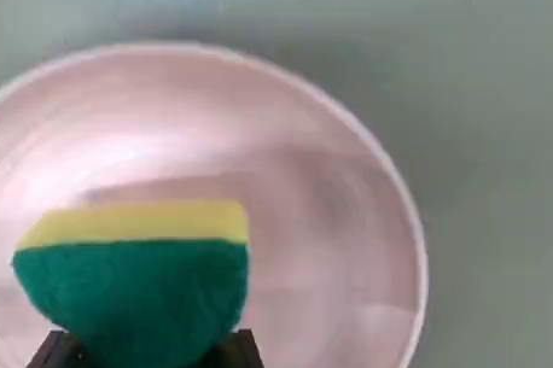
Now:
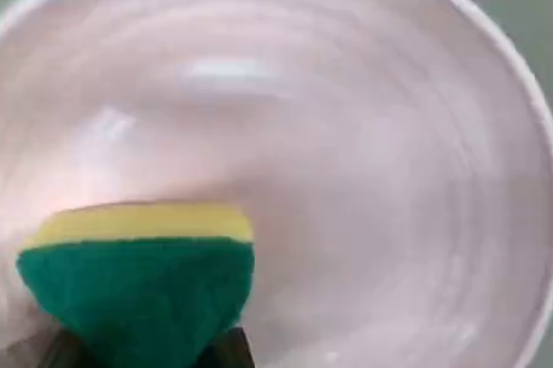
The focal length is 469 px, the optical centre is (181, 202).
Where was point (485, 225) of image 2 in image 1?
[370, 268]
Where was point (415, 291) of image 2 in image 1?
[319, 317]
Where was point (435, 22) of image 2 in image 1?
[316, 115]
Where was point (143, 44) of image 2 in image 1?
[91, 118]
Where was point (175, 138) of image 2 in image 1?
[120, 189]
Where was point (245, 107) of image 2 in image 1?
[176, 168]
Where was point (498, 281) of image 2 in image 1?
[380, 314]
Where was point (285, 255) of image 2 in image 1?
hidden
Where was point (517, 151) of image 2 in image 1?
[388, 214]
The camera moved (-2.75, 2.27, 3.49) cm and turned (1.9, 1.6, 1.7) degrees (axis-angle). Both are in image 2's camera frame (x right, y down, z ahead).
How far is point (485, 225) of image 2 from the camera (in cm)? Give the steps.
In image 1: (370, 268)
Lens distortion: small
With the camera's turn undone = (370, 268) rotated by (-1.9, -1.6, -1.7) degrees = (358, 278)
Shift in x = 358 - 485 = -127 px
Pixels from centre = 358 - 181 = 177 px
Depth = (focal length * move right - pixels from centre * move ahead) / shift = (469 * (-2.75) - 177 * 3.49) / (-127) = (-1289.75 - 617.73) / (-127) = -1907.48 / (-127) = 15.0 cm
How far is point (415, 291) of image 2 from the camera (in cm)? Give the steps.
In image 1: (319, 317)
Lens distortion: small
With the camera's turn undone = (319, 317) rotated by (-1.9, -1.6, -1.7) degrees = (310, 329)
Shift in x = 310 - 415 = -105 px
Pixels from centre = 310 - 181 = 129 px
Depth = (focal length * move right - pixels from centre * move ahead) / shift = (469 * (-2.75) - 129 * 3.49) / (-105) = (-1289.75 - 450.21) / (-105) = -1739.96 / (-105) = 16.6 cm
